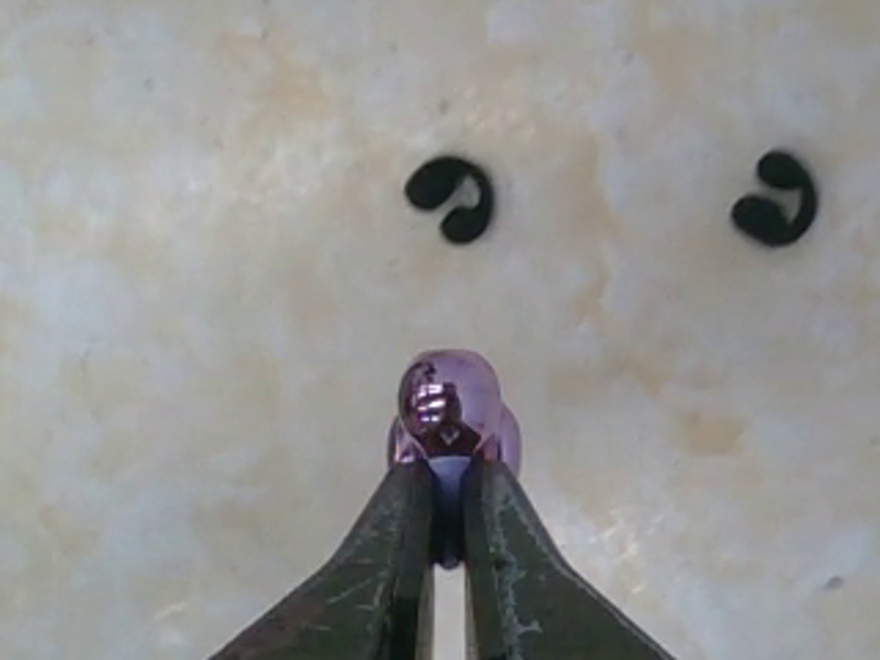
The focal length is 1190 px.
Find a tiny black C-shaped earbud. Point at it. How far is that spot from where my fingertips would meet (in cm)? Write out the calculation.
Where the fingertips would meet: at (453, 486), depth: about 14.9 cm
Tiny black C-shaped earbud: at (754, 215), depth: about 33.7 cm
Ahead = object depth - fingertip depth = 33.7 - 14.9 = 18.8 cm
Right of the fingertips: about 8.0 cm
Down from the fingertips: about -5.1 cm
Straight-line distance = sqrt(ahead^2 + right^2 + down^2) = sqrt(18.8^2 + 8.0^2 + (-5.1)^2) = 21.1 cm
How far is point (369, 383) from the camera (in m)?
0.363
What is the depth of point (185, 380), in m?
0.370
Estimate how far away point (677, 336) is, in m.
0.351
